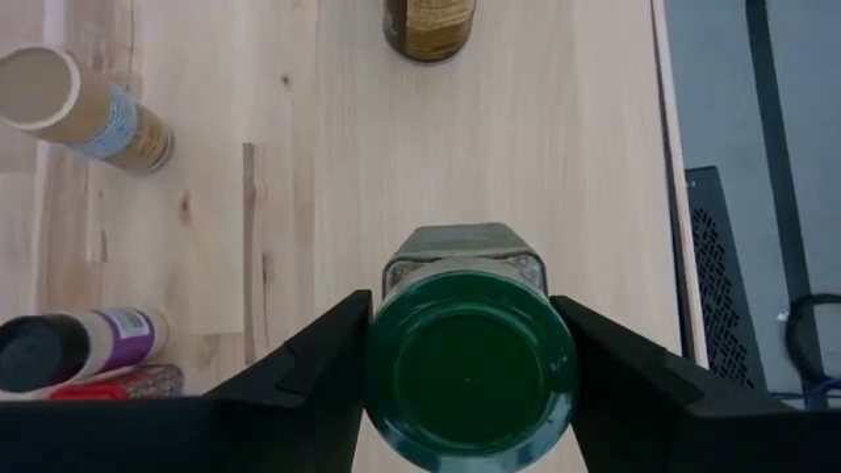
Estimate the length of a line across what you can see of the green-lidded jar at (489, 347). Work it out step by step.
Real size ≈ 4.0 cm
Edge pixels: (367, 347), (573, 347)
Size in pixels = 573 − 367 = 206 px
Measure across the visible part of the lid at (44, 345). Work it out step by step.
Real size ≈ 4.1 cm
Edge pixels: (44, 315), (44, 386)
Size in pixels = 386 − 315 = 71 px
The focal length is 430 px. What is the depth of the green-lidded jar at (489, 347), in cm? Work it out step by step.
Distance = focal length × real size / size in pixels = 430 × 4.0 / 206 = 8.3 cm
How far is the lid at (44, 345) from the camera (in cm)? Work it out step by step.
Distance = focal length × real size / size in pixels = 430 × 4.1 / 71 = 24.8 cm
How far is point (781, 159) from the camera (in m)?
1.302
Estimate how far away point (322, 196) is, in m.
0.229
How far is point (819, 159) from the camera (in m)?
1.306
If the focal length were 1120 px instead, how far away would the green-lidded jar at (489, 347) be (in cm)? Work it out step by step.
Distance = focal length × real size / size in pixels = 1120 × 4.0 / 206 = 21.7 cm
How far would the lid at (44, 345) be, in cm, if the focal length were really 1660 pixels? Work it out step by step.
Distance = focal length × real size / size in pixels = 1660 × 4.1 / 71 = 95.9 cm
